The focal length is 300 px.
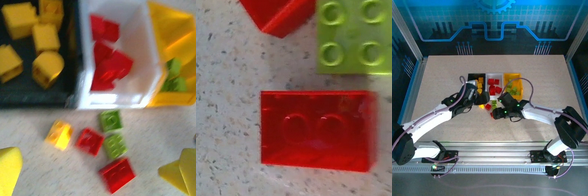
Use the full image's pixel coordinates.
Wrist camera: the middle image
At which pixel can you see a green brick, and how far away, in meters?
(358, 32), 0.113 meters

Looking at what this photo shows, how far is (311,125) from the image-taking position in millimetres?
123

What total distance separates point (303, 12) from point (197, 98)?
8.2 cm

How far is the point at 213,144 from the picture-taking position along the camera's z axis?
0.172 metres

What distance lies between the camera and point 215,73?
0.559ft

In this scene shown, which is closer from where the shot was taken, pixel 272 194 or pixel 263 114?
pixel 263 114

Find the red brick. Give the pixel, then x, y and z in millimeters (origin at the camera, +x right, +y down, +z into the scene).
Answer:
(318, 130), at (10, 13, 121)

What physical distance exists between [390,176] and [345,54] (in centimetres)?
5.9

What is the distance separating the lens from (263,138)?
131 millimetres

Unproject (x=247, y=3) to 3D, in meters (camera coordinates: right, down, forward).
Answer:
(-0.019, -0.041, 0.133)

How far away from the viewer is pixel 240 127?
164mm

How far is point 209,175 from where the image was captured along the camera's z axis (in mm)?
174

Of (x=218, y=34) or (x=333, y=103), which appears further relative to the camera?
(x=218, y=34)

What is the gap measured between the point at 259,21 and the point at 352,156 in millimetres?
68

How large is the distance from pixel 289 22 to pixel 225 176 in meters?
0.092

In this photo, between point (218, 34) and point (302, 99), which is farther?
point (218, 34)

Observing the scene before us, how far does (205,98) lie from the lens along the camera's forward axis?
174mm

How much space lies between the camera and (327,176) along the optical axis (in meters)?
0.143

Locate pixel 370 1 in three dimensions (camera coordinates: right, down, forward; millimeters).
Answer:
(29, -36, 109)
